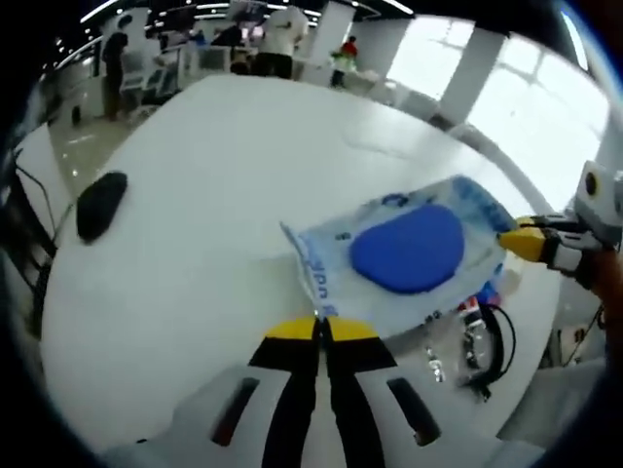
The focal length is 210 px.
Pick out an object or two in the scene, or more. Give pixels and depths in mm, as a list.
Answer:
- white table [214, 175]: 226 mm
- plastic bag [404, 255]: 153 mm

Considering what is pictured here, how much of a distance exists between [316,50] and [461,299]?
5756 mm

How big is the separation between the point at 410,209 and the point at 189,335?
0.707 ft

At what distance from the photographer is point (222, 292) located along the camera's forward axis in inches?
5.70

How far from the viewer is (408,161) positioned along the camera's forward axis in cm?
43.2

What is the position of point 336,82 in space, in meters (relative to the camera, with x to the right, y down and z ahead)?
(0.247, -2.172, 2.522)

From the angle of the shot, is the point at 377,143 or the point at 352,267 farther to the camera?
the point at 377,143

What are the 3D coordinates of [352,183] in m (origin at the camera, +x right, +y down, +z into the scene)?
(0.048, -0.065, 0.294)

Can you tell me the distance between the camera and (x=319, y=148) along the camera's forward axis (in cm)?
33.9

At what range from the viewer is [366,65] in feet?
12.479

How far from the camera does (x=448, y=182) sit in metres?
0.180

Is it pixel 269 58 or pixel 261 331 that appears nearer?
pixel 261 331

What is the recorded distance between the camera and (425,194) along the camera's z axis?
0.187m

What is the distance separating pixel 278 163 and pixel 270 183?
1.97 inches

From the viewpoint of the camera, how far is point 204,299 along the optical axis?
0.136 m

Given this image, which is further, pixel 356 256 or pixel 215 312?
pixel 356 256

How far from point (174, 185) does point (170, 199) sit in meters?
0.024

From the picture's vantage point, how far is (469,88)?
175.8 centimetres
